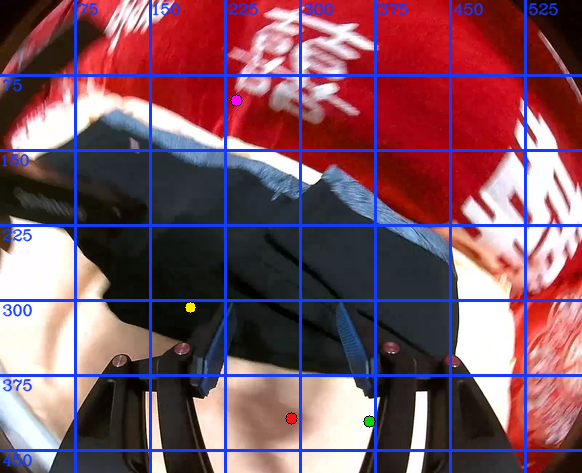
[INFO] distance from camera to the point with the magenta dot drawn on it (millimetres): 248
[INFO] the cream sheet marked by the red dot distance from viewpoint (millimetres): 143
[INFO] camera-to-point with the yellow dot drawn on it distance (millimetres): 158
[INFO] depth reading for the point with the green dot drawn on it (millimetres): 150
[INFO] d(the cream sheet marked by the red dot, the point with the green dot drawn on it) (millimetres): 77
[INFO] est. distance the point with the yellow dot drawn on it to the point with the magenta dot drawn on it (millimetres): 259
